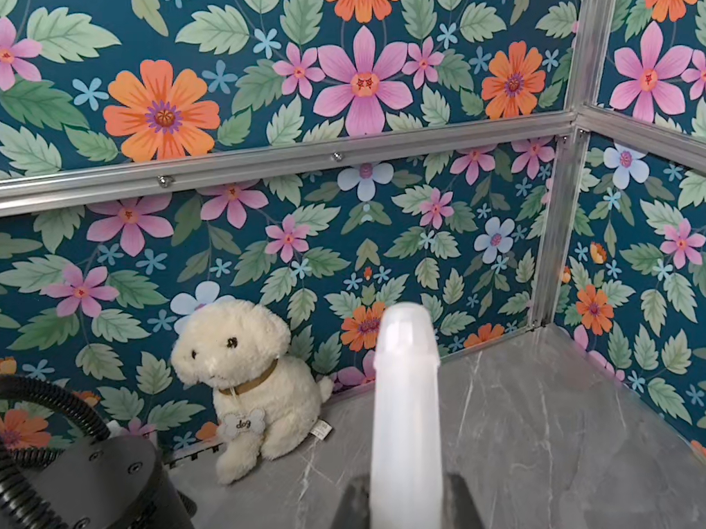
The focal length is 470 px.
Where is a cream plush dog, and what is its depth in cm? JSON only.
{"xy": [228, 352], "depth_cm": 61.7}
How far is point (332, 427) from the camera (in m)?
0.707
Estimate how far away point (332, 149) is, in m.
0.618
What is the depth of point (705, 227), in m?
0.644
